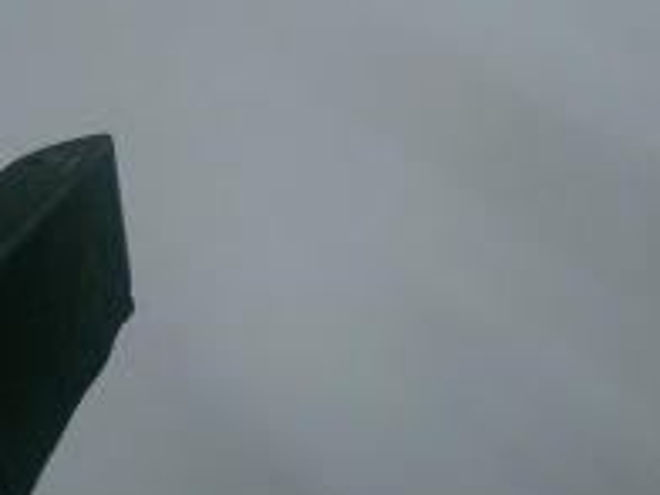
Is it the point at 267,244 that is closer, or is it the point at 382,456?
the point at 382,456

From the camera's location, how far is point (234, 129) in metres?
0.251

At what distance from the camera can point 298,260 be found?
0.745ft

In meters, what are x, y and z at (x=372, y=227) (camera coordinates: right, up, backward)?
(0.013, 0.006, -0.224)

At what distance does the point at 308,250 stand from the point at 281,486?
0.222 feet

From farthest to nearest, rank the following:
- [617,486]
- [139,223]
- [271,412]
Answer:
1. [139,223]
2. [271,412]
3. [617,486]

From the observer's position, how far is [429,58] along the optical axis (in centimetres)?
23.9

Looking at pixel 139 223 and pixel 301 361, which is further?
pixel 139 223

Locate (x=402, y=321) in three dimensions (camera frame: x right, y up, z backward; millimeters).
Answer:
(21, -21, -211)

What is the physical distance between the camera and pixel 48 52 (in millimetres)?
288

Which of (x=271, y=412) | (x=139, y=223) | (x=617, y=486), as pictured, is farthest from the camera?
(x=139, y=223)

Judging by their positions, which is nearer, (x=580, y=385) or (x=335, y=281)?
(x=580, y=385)

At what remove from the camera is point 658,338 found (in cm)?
19.0

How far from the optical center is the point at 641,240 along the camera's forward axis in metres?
0.199

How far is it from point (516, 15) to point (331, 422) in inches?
5.60

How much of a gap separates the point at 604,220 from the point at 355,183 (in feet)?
0.248

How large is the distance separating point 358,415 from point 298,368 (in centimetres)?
2.3

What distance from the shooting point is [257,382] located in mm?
217

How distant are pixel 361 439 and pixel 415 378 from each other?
2.2 centimetres

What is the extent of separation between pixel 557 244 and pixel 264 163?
0.097 m

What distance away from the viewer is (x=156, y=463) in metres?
0.217

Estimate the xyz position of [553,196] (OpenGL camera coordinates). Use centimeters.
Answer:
(6.6, 1.5, -21.1)

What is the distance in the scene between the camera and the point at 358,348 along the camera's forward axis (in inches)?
8.35
